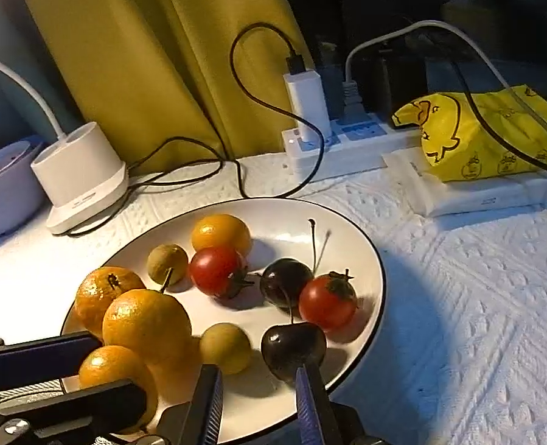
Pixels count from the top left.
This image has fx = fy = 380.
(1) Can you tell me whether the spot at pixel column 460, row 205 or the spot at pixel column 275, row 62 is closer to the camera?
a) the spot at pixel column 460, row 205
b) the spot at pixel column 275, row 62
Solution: a)
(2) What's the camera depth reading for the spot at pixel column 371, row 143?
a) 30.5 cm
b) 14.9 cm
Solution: a)
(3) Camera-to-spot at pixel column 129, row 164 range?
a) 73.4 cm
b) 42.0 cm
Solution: b)
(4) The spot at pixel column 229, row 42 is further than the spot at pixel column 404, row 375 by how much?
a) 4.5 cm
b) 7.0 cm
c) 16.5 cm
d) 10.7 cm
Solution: c)
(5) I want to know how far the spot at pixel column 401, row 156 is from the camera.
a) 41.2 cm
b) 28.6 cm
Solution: b)
